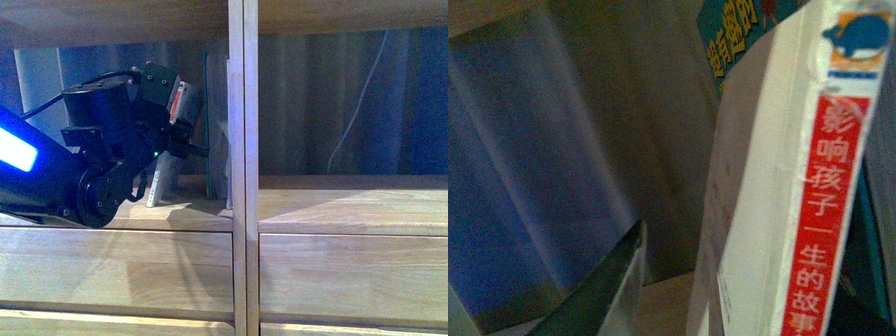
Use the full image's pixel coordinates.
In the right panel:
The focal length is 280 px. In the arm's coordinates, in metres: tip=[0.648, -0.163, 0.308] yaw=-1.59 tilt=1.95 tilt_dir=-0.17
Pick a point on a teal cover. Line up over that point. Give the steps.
Teal cover: at (734, 31)
Where the gripper would land: (719, 295)
Gap right in the picture ≈ 0.059 m
Gap up in the picture ≈ 0.071 m
Picture right, in the arm's axes = (cos(yaw), sin(yaw)) = (cos(-1.59), sin(-1.59)) = (-0.019, -1.000)
Picture up, in the arm's axes = (-sin(yaw), cos(yaw)) = (1.000, -0.019)
Move = gap right · picture right + gap up · picture up = 0.059 · (-0.019, -1.000) + 0.071 · (1.000, -0.019) = (0.070, -0.060) m
Target = tip + move = (0.648, -0.163) + (0.070, -0.060) = (0.718, -0.223) m
Distance to move = √(0.070² + (-0.060)²) = 0.092 m
Lined up already (within 0.02 m)? 0.092 ≥ 0.02, so no
